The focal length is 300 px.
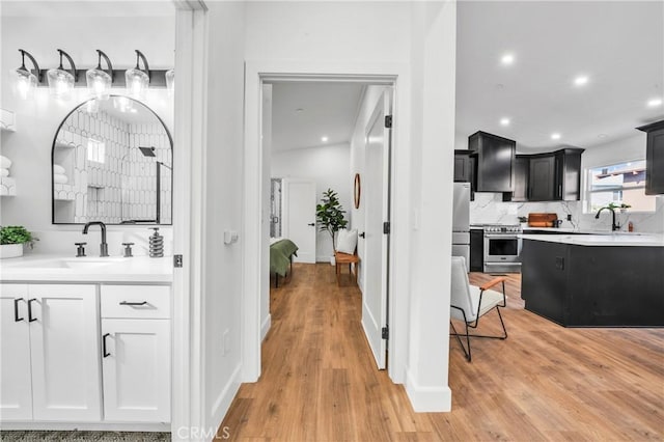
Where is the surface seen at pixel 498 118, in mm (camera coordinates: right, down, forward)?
(2588, -1588, 4637)

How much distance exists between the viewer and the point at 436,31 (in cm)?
166

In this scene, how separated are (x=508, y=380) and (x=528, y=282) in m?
1.94

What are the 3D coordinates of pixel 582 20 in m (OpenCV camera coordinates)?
(1.93, -1.54, 2.29)

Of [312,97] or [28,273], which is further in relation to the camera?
[312,97]

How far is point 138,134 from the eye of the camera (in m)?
2.04

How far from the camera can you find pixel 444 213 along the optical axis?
1.70 m

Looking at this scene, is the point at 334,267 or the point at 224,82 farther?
the point at 334,267

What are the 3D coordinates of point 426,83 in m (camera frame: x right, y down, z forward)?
(0.53, -0.77, 1.67)

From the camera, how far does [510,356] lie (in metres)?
2.45

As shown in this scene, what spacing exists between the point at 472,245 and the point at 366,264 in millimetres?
3768

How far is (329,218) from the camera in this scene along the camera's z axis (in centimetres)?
685

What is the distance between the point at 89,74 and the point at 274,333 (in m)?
2.44

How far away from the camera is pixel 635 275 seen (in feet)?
10.0

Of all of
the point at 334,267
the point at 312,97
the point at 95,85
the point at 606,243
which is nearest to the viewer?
the point at 95,85

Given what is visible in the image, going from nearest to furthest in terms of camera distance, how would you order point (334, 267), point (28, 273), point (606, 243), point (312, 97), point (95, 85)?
point (28, 273) < point (95, 85) < point (606, 243) < point (312, 97) < point (334, 267)

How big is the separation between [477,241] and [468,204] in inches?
43.1

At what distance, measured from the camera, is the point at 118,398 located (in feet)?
4.83

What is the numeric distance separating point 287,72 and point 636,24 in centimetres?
274

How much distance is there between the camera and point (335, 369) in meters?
2.19

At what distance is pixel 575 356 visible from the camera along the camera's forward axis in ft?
8.04

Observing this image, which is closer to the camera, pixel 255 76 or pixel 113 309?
pixel 113 309

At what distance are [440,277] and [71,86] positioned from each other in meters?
2.67
